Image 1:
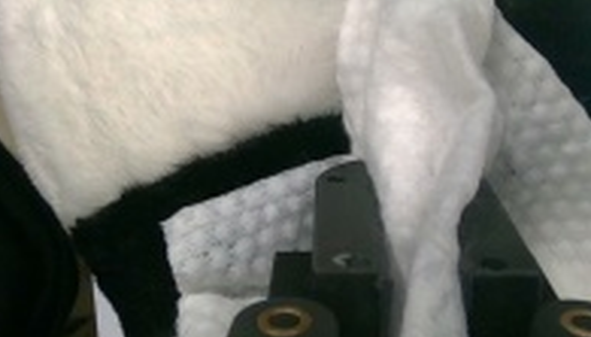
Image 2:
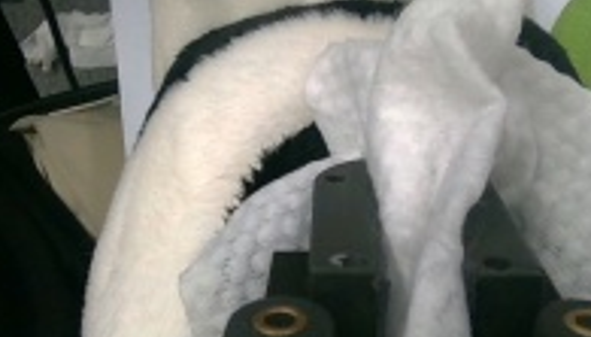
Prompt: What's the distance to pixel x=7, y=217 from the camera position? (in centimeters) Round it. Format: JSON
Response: {"result_cm": 39}

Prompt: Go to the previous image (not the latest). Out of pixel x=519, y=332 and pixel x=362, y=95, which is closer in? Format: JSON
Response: {"result": "pixel x=519, y=332"}

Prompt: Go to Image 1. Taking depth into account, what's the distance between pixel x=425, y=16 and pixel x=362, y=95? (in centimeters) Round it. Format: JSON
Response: {"result_cm": 2}

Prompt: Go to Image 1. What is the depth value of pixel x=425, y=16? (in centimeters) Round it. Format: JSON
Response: {"result_cm": 9}

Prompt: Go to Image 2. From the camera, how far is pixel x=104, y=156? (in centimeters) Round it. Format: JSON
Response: {"result_cm": 43}

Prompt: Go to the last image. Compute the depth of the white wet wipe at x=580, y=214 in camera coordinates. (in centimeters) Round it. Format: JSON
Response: {"result_cm": 10}

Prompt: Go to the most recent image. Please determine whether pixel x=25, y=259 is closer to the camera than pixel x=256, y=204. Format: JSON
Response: {"result": false}

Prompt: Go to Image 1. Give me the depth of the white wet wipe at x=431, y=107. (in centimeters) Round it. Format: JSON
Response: {"result_cm": 9}

